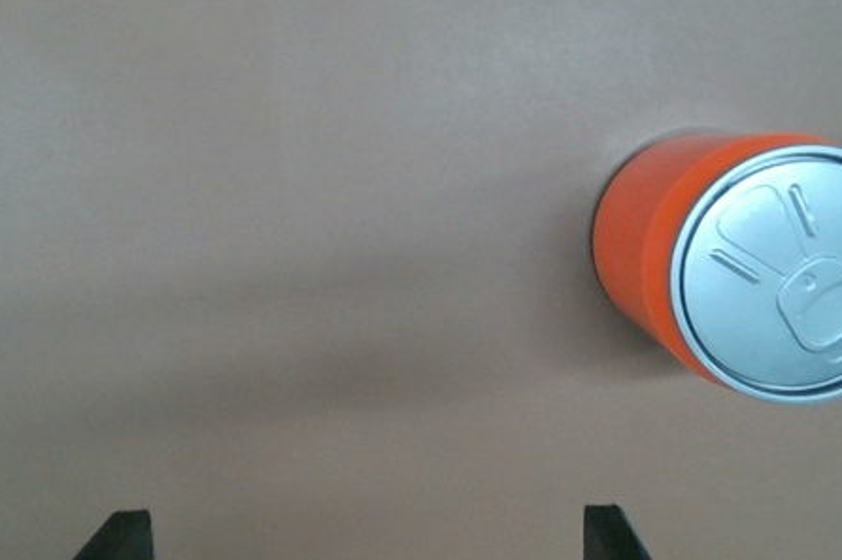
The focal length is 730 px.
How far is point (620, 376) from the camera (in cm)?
67.1
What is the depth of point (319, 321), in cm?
67.4
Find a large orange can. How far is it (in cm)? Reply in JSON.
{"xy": [773, 253], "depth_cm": 45.4}
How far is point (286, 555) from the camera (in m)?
0.71
